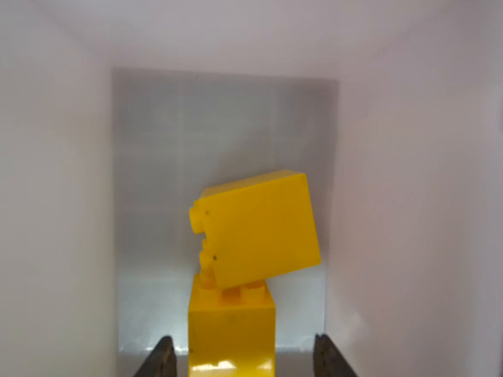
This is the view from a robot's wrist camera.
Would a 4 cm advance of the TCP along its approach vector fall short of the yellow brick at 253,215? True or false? false
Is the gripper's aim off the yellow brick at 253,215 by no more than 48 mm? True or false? true
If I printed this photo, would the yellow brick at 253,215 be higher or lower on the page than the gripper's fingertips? higher
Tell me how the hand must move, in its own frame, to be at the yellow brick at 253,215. 0.3 cm right / 3.5 cm up / 2.3 cm forward
